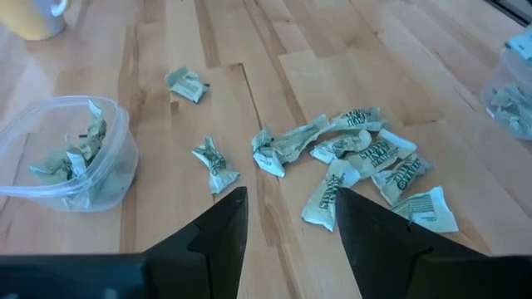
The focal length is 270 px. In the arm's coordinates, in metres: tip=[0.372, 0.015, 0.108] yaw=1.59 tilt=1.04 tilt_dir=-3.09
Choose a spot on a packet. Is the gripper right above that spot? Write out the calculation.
Packet: pixel (342, 175)
Going straight down, the gripper lands at: (294, 271)
Error right in the image ≈ 0.043 m
Error up in the image ≈ 0.068 m
Image right, in the arm's axes = (cos(yaw), sin(yaw)) = (cos(1.59), sin(1.59)) = (-0.019, 1.000)
Image up, in the arm's axes = (-sin(yaw), cos(yaw)) = (-1.000, -0.019)
Move = error right * image right + error up * image up = 0.043 * (-0.019, 1.000) + 0.068 * (-1.000, -0.019) = (-0.069, 0.042) m
Goal = tip + move = (0.372, 0.015) + (-0.069, 0.042) = (0.303, 0.057) m
Distance to move = sqrt((-0.069)^2 + 0.042^2) = 0.081 m
Lined up (within 0.02 m)? 0.081 >= 0.02, so no
